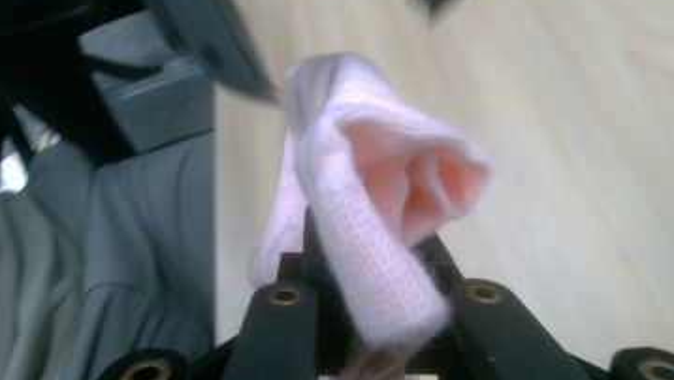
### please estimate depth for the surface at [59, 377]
24.0 centimetres

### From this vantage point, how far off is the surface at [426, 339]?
7.1 centimetres

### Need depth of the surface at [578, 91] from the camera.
22.2 centimetres

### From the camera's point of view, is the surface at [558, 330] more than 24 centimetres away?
no

